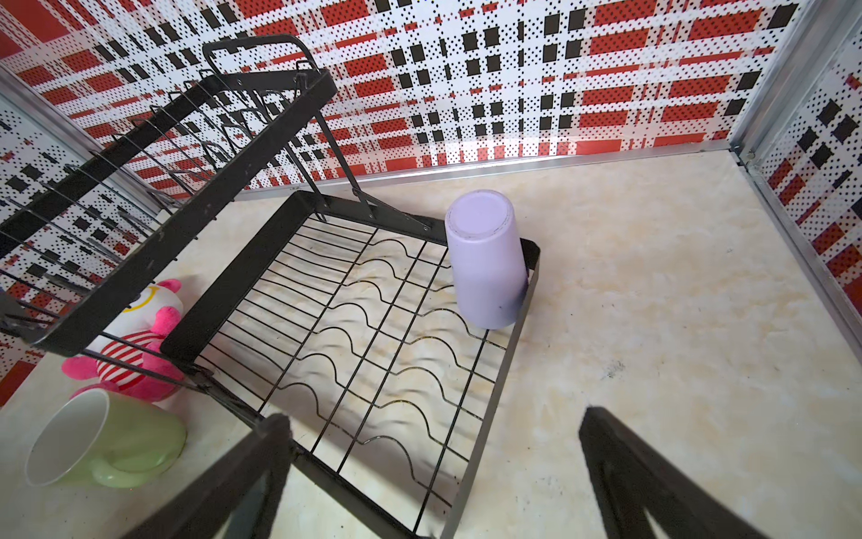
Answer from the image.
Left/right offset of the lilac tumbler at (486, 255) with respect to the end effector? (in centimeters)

4.4 to the right

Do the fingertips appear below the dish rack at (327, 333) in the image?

yes

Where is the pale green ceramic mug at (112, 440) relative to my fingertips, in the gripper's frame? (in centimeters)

32.6 to the left, 19.6 down and 13.3 forward

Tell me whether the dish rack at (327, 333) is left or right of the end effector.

left

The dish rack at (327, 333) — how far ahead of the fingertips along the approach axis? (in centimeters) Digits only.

26.0

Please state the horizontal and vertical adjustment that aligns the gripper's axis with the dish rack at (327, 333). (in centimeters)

14.5 to the left and 17.0 down

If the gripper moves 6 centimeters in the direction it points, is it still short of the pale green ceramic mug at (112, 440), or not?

yes

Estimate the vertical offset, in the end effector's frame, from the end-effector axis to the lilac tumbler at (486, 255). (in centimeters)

2.4 down

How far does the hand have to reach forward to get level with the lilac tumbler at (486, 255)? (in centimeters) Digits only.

17.9

